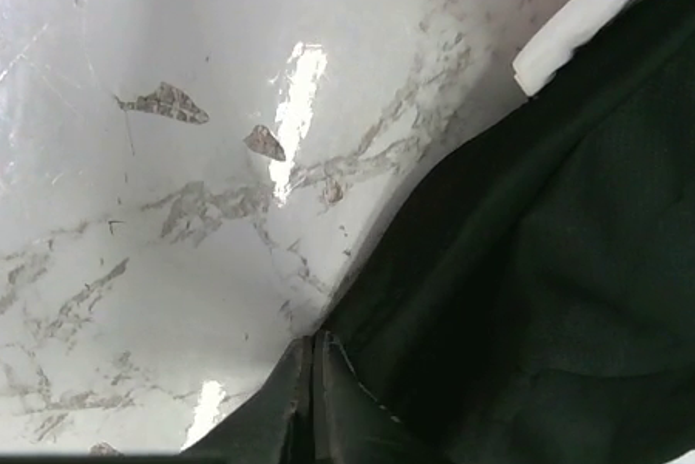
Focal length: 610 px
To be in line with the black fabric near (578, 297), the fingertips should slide 71 millimeters right.
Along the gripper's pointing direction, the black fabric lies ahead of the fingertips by 17 millimeters.
